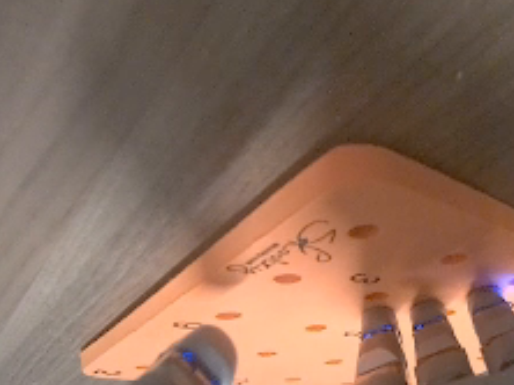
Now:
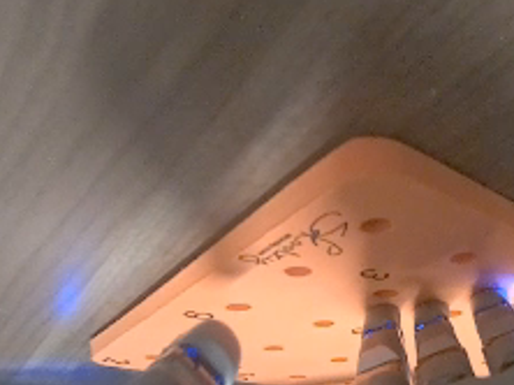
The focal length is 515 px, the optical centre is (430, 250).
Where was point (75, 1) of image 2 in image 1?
out of view
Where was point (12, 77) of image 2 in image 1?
out of view
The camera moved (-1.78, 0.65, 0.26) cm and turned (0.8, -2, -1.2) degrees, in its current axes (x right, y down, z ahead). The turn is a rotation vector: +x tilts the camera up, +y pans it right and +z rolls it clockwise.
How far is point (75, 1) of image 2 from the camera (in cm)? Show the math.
In image 1: out of view, so can't triangulate
Depth by eye ≈ 9.6 cm
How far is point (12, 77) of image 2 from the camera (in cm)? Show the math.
In image 1: out of view, so can't triangulate
Depth by eye ≈ 10.9 cm
